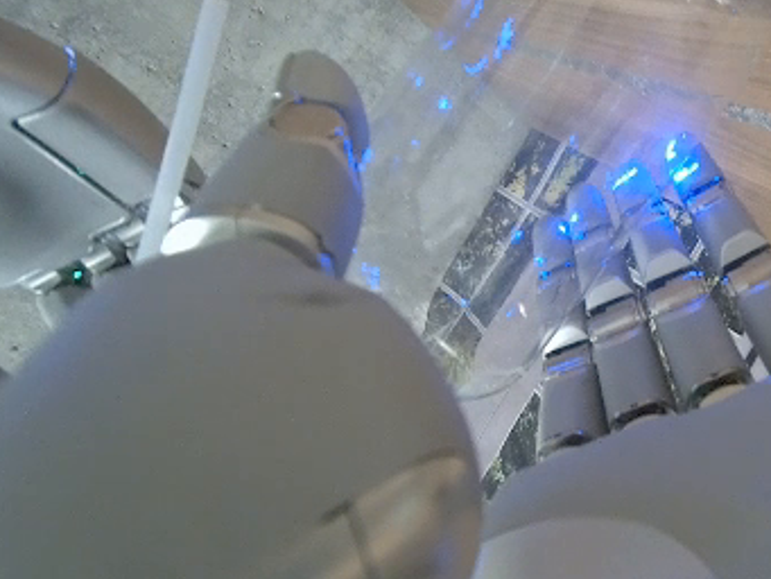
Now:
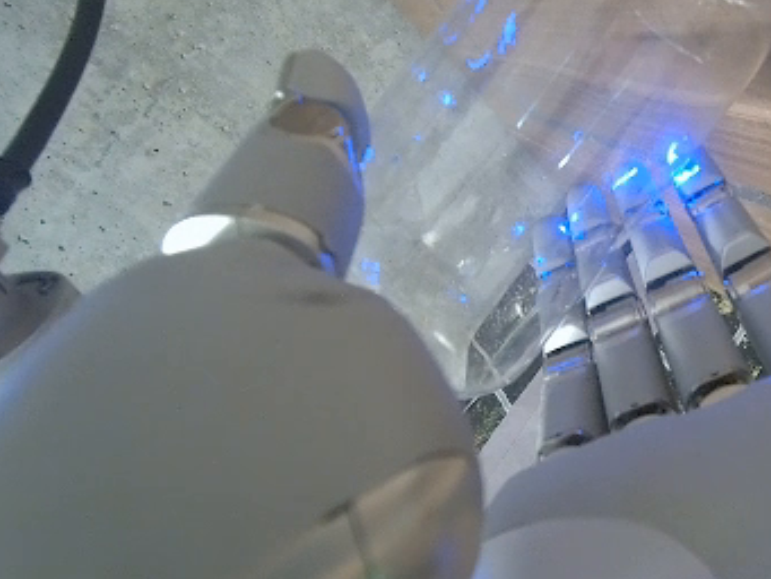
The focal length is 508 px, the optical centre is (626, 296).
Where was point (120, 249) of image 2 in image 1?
hidden
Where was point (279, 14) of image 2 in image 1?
out of view
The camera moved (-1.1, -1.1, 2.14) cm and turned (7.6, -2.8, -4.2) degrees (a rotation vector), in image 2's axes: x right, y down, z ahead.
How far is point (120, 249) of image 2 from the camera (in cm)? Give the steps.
In image 1: hidden, so can't triangulate
Depth by eye ≈ 64.3 cm
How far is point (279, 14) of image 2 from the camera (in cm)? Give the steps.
In image 1: out of view, so can't triangulate
Depth by eye ≈ 65.2 cm
